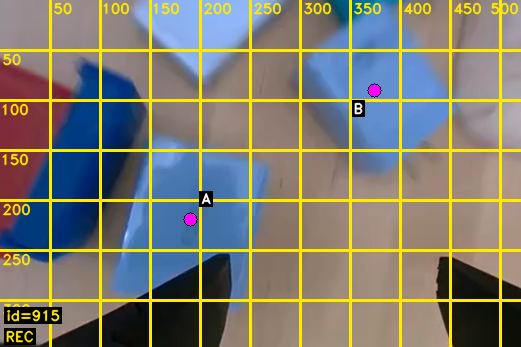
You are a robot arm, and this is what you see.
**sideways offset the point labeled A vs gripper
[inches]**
left 1.9 inches

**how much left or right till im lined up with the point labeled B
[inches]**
right 0.8 inches

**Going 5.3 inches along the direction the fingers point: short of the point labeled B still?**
no

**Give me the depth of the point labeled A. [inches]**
5.2 inches

